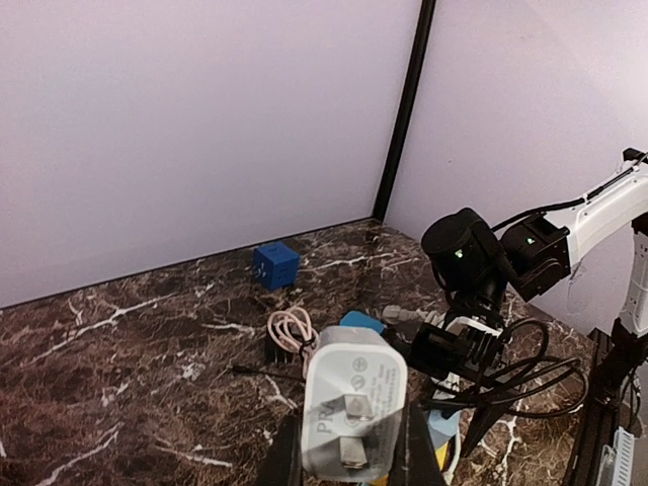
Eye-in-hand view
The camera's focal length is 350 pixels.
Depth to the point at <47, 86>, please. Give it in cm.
It's 35.2 cm away.

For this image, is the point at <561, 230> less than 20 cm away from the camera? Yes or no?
no

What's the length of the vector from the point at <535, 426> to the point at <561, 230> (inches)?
About 11.8 in, straight-line.

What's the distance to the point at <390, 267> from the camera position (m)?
About 0.763 m from the camera.

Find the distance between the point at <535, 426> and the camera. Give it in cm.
Estimated at 39.4 cm.

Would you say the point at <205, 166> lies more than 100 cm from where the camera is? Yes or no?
no

